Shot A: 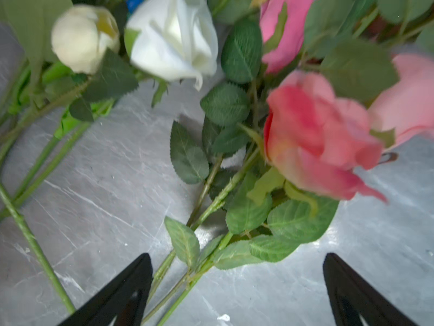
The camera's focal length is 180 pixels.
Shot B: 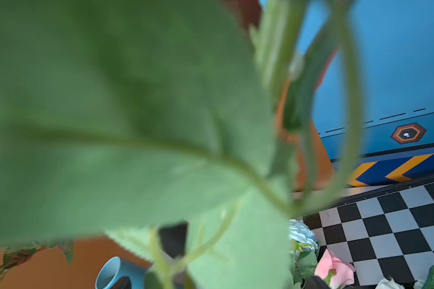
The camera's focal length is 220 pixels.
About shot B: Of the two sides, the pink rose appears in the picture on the right.
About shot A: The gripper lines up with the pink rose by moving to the right.
